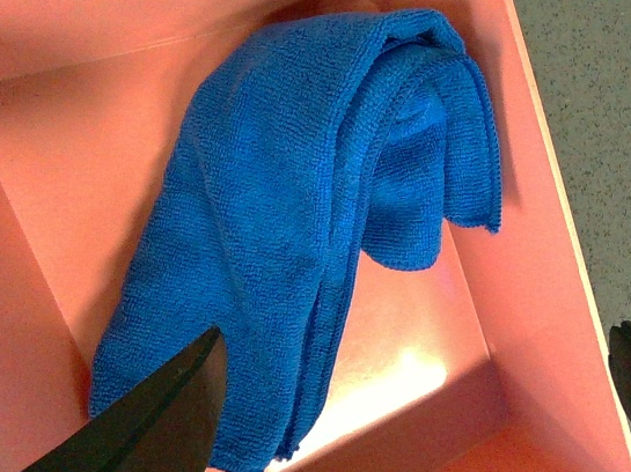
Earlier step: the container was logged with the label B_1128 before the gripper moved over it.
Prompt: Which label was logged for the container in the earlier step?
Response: B_1128

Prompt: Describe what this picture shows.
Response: A crumpled blue cloth lies inside a pinkish-orange box-like container on a speckled grey surface, with dark gripper parts at the edges of the view.

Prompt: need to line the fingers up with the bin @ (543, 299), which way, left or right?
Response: right

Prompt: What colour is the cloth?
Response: The cloth is blue.

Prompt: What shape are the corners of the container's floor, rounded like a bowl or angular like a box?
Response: They are angular, like the corners of a box.

